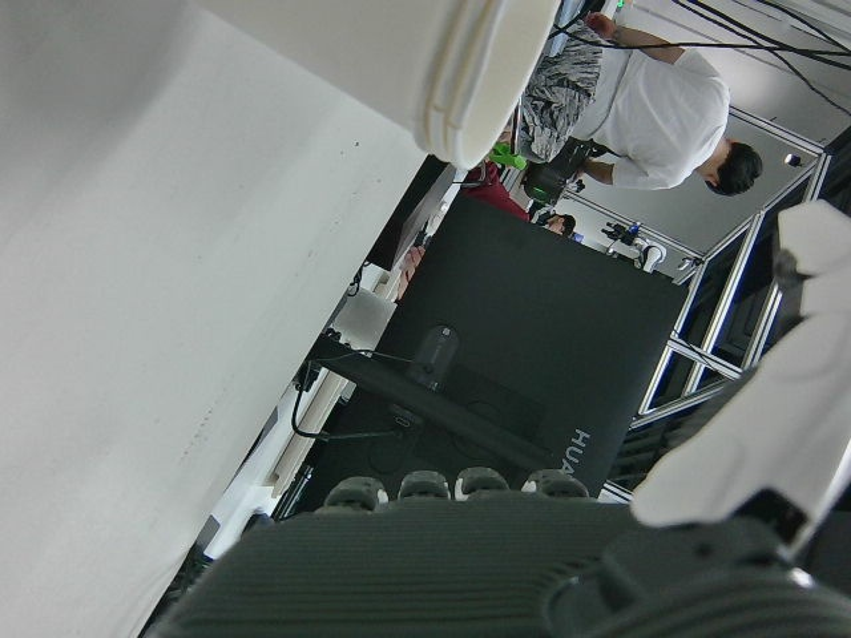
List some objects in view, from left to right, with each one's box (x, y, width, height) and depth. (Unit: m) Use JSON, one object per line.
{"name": "white paper cup", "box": [195, 0, 363, 169], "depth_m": 0.145}
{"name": "black computer monitor", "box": [299, 195, 386, 314], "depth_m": 0.744}

